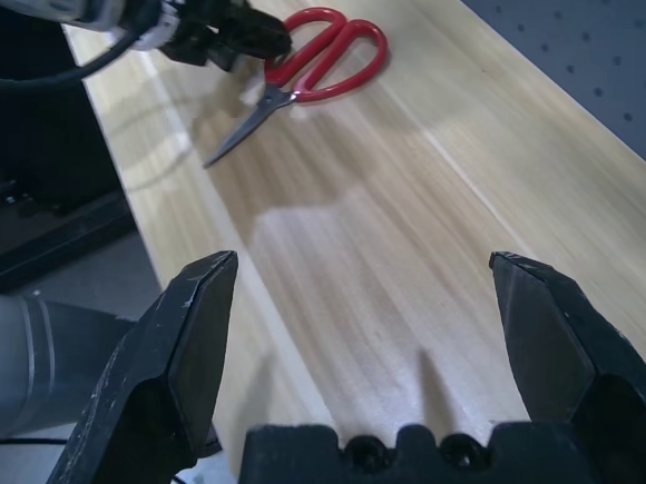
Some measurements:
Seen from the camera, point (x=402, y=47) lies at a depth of 0.329m.
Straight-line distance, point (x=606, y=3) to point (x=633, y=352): 0.242m.
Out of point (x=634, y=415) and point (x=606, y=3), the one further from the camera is point (x=606, y=3).
